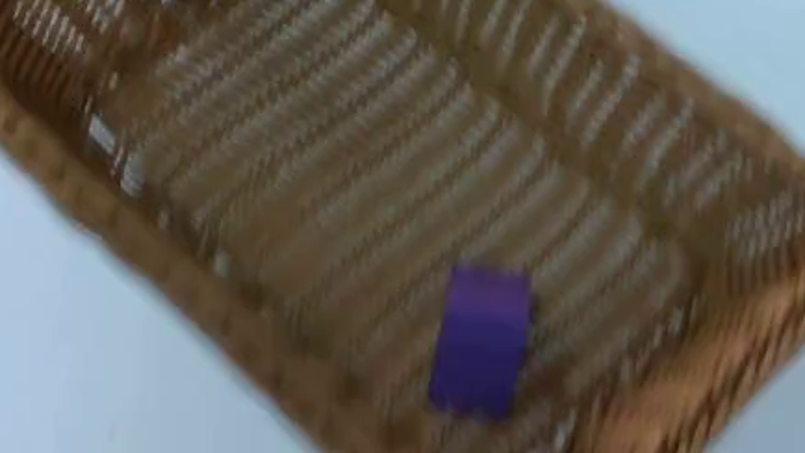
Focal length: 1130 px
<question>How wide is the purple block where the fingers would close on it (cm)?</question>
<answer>~3.6 cm</answer>
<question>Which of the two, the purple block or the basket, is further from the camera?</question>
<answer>The basket</answer>
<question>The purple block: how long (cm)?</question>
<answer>~6.2 cm</answer>
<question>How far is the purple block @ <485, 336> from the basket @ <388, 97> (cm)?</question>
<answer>~15.2 cm</answer>
